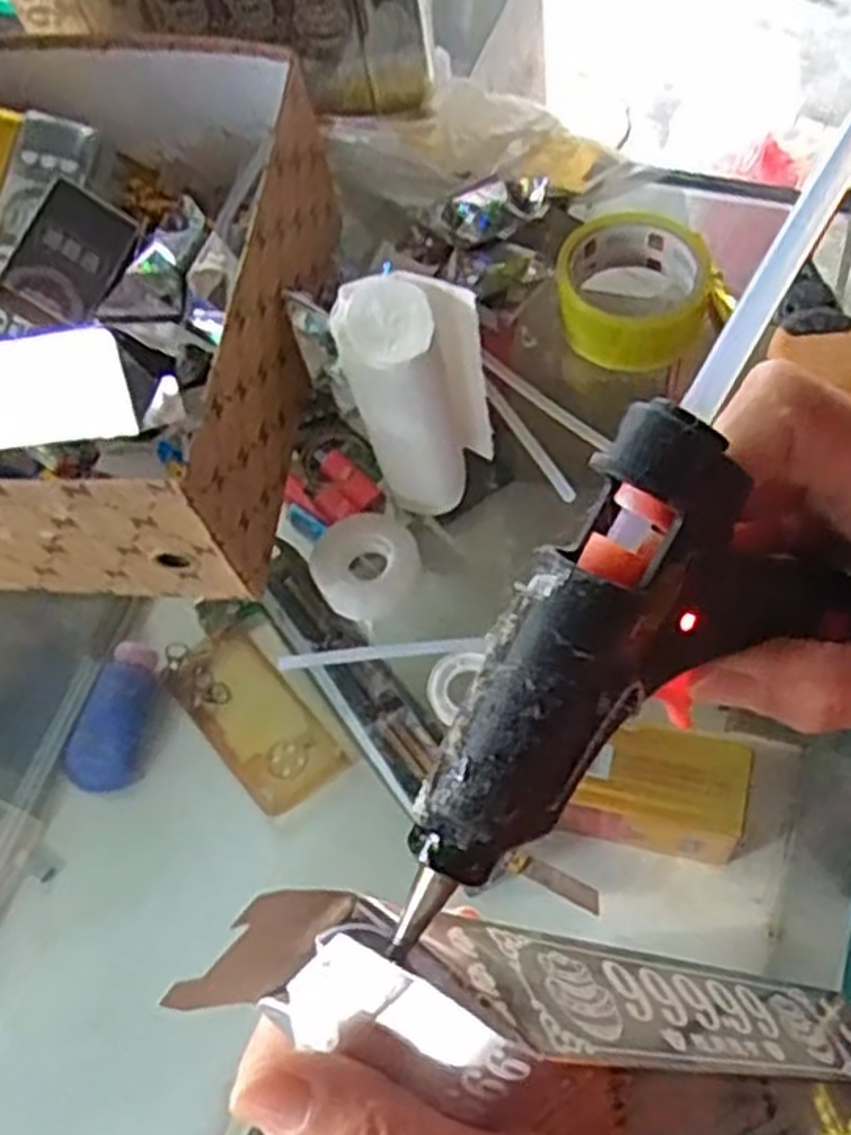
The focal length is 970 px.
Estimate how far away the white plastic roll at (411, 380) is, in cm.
49.9
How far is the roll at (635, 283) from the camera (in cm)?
58.8
